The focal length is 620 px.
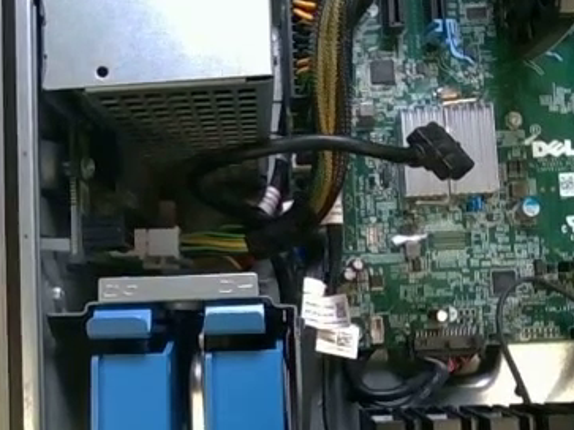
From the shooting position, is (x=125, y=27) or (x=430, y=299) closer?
(x=125, y=27)

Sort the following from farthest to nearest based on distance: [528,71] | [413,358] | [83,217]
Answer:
[528,71] → [413,358] → [83,217]

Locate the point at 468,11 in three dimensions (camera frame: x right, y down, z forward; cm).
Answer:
(8.9, -10.0, 32.9)

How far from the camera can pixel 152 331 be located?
0.543 feet

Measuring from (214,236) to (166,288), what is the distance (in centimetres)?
7.1

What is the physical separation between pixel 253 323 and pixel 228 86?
6.4 centimetres

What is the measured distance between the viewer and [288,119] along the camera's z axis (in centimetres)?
31.8

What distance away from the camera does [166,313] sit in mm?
173

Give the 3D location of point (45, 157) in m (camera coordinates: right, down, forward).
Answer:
(-0.069, -0.017, 0.173)

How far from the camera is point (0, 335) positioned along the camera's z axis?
1.048 feet

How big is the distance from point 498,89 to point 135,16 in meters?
0.212

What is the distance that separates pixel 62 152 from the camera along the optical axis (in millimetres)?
184

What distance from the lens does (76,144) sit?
187 millimetres

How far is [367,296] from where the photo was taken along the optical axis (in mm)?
308

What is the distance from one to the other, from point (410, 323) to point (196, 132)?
0.154 meters

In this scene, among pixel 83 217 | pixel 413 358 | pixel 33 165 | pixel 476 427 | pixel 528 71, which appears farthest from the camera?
pixel 528 71

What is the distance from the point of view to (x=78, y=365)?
18.0 cm

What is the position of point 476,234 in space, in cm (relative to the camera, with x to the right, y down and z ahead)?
(9.1, 1.0, 31.3)

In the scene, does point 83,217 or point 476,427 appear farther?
point 476,427

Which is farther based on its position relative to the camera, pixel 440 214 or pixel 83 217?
pixel 440 214

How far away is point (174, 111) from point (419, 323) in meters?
0.175

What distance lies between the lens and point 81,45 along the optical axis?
0.548 feet

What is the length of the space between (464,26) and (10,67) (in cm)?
23.8
